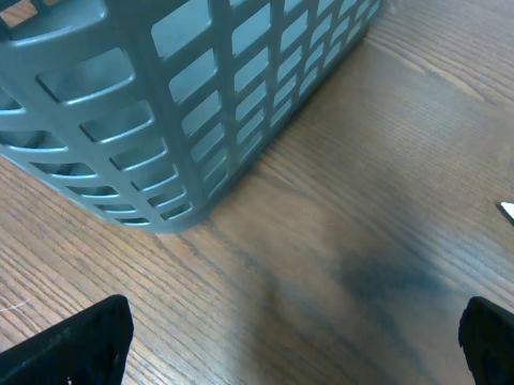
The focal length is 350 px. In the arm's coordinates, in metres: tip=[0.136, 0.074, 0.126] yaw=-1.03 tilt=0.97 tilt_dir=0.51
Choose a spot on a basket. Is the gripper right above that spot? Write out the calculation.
Basket: at (133, 95)
Going straight down, the gripper lands at: (280, 356)
Offset right in the picture ≈ -0.054 m
Offset up in the picture ≈ 0.066 m
Picture right, in the arm's axes = (cos(yaw), sin(yaw)) = (cos(-1.03), sin(-1.03)) = (0.515, -0.857)
Picture up, in the arm's axes = (-sin(yaw), cos(yaw)) = (0.857, 0.515)
Move = offset right × picture right + offset up × picture up = -0.054 × (0.515, -0.857) + 0.066 × (0.857, 0.515) = (0.029, 0.080) m
Goal = tip + move = (0.136, 0.074) + (0.029, 0.080) = (0.165, 0.154) m
Distance to move = √(0.029² + 0.080²) = 0.085 m
Lined up (within 0.02 m)? 0.085 ≥ 0.02, so no
